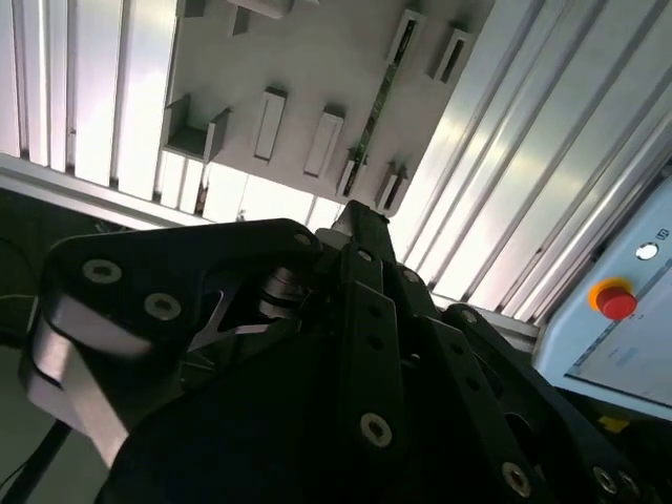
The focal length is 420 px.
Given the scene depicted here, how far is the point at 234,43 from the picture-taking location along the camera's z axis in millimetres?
306

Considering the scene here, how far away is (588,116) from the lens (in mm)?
328

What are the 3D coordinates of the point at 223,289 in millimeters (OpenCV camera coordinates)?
(-26, 10, 98)

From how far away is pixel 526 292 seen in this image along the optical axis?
42.0 cm

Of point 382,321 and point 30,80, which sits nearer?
point 382,321

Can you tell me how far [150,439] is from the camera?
57mm

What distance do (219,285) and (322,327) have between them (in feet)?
0.09

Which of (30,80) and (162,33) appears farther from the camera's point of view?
(30,80)

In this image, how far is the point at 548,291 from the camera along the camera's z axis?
1.372 feet

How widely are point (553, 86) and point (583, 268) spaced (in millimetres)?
176

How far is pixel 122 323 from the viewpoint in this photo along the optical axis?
6.8cm

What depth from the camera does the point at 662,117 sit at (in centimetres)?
32.6

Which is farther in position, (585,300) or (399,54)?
(585,300)

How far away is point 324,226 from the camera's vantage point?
0.39m

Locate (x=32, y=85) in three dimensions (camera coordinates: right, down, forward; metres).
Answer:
(-0.247, -0.134, 0.336)

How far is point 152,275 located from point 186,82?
290mm

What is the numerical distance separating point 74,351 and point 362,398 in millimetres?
51
